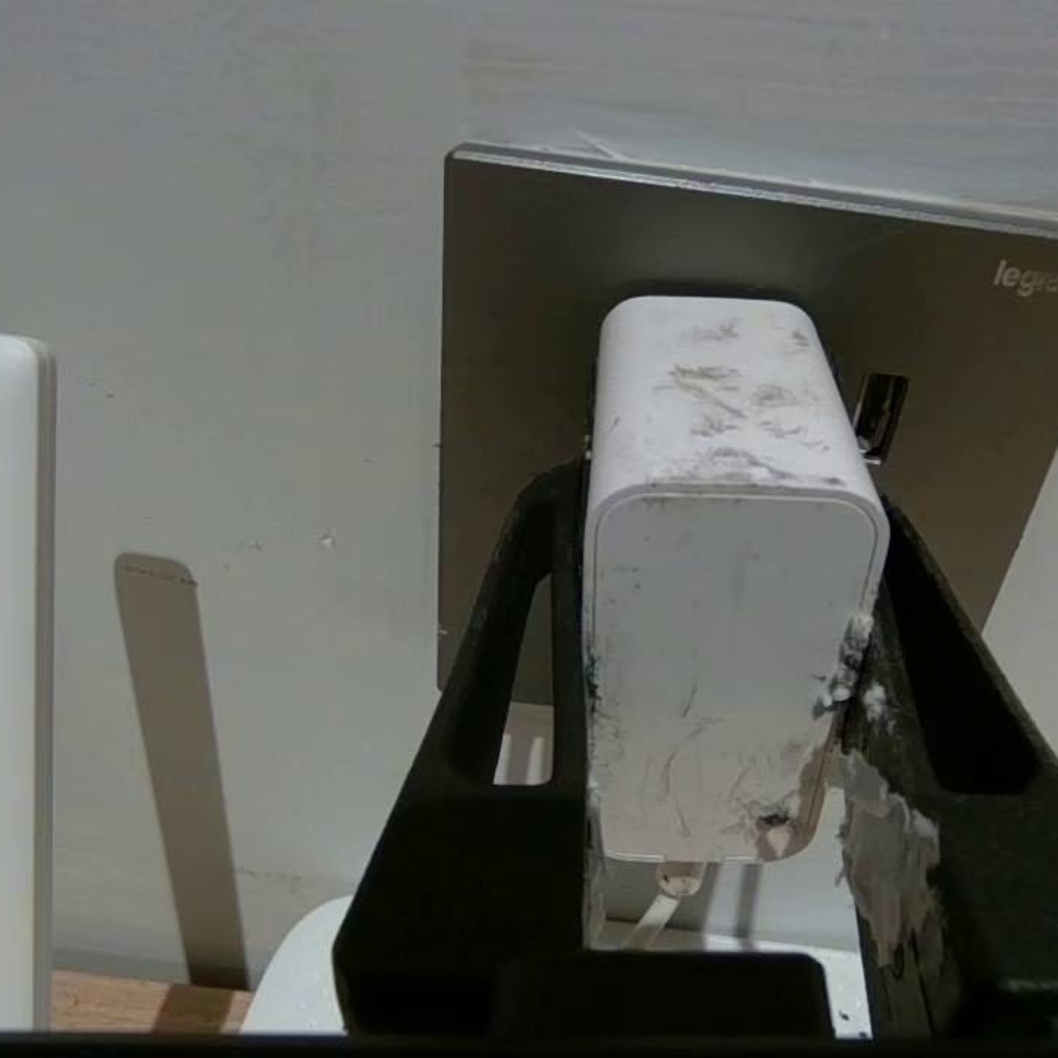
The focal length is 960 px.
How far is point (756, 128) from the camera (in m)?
0.12
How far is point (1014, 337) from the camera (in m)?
0.13
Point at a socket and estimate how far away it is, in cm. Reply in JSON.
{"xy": [988, 428], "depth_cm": 13.7}
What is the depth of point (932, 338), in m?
0.13
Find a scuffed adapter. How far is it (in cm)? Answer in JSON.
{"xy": [731, 588], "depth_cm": 10.0}
